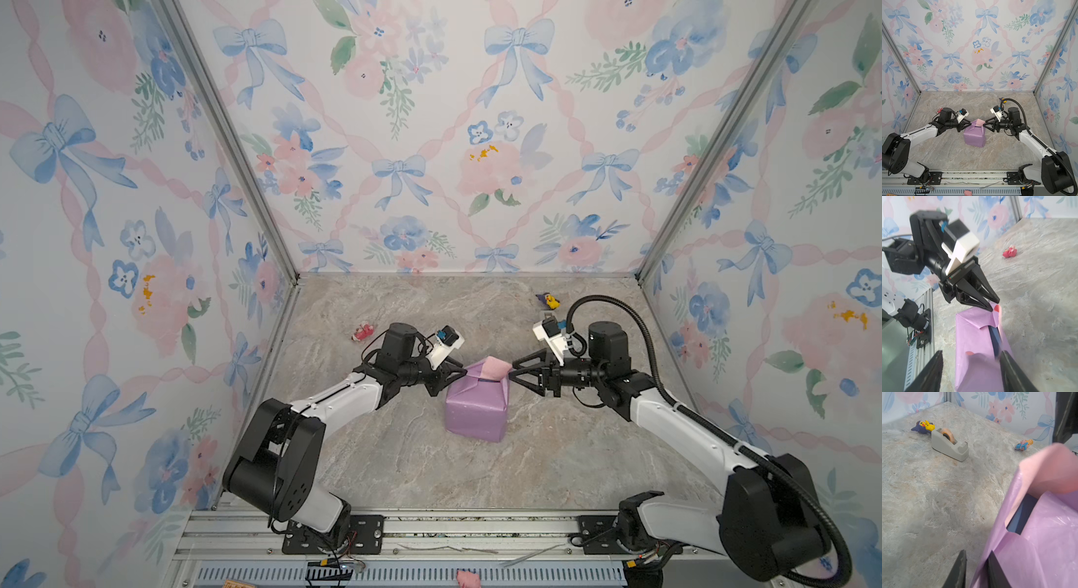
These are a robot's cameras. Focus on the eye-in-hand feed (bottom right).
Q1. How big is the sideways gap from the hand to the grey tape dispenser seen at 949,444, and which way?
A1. Probably 0.08 metres left.

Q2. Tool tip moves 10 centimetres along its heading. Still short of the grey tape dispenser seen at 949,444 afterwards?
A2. yes

